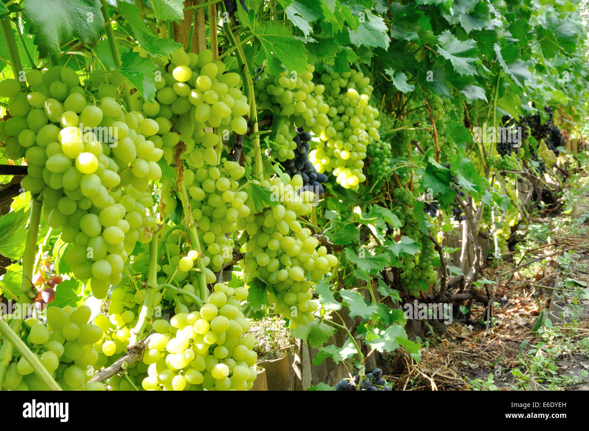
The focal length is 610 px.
Q: what depth is the dark purple grape bunch seen at 304,165 at
A. 4630 millimeters
B. 1210 millimeters
C. 619 millimeters
D. 2367 millimeters
A: B. 1210 millimeters
Q: From where this photo was taken, how far away is the unripe green grape cluster seen at 286,252?
A. 538 millimeters
B. 937 millimeters
A: B. 937 millimeters
Q: What's the z-distance of the green leaf seen at 281,47 from the camera?
A. 896 millimeters
B. 188 millimeters
C. 410 millimeters
D. 1958 millimeters
A: A. 896 millimeters
